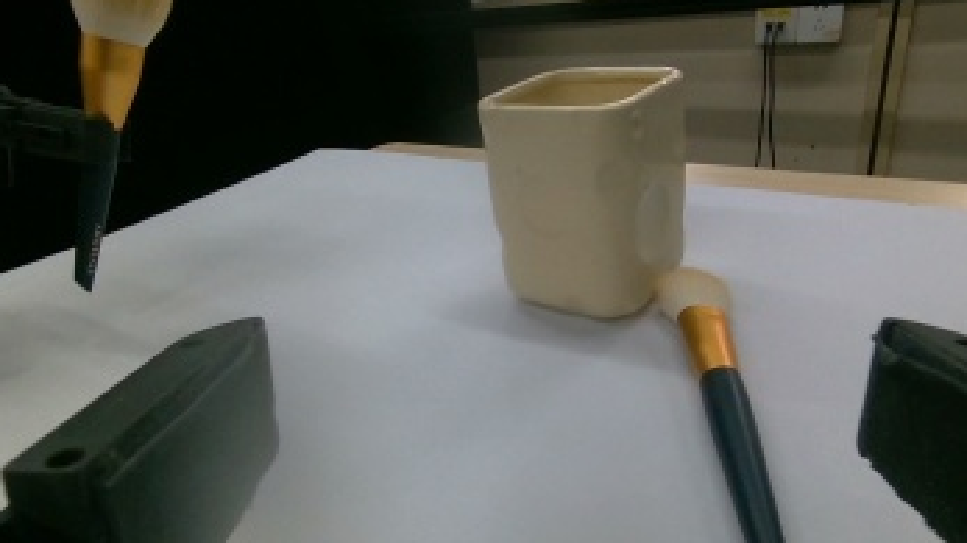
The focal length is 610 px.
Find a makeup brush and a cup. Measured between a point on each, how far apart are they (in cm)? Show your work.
Makeup brush: at (692, 290), depth ≈ 28.7 cm
Cup: at (583, 123), depth ≈ 25.3 cm
Gap across the image ≈ 8.9 cm
Depth gap = 28.7 - 25.3 = 3.4 cm
Total distance = √(gap across the image² + depth gap²) = √(8.9² + 3.4²) = 9.5 cm
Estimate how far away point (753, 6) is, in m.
1.017
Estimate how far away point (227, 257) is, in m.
0.453
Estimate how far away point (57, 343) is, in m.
0.368
